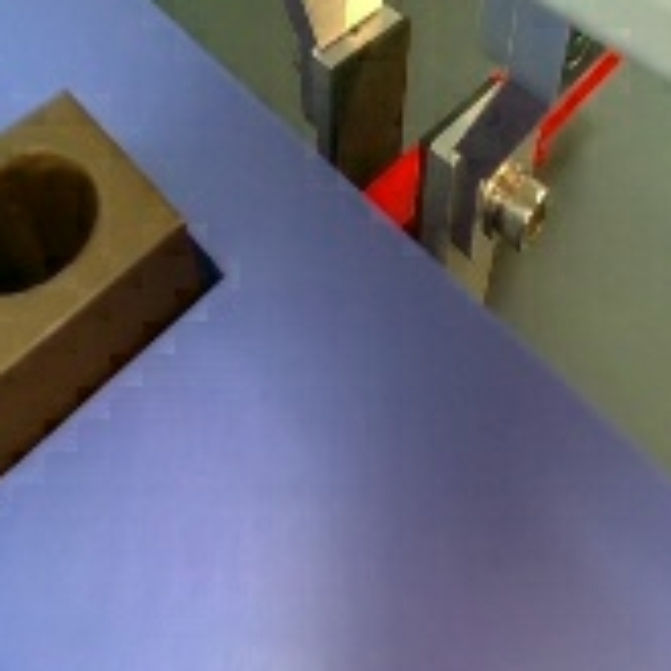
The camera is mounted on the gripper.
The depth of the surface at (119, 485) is 7.6cm.
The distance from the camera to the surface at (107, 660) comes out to 6.6cm.
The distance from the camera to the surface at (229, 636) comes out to 6.7cm.
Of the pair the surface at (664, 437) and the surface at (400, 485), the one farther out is the surface at (664, 437).
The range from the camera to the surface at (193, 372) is 8.4cm.
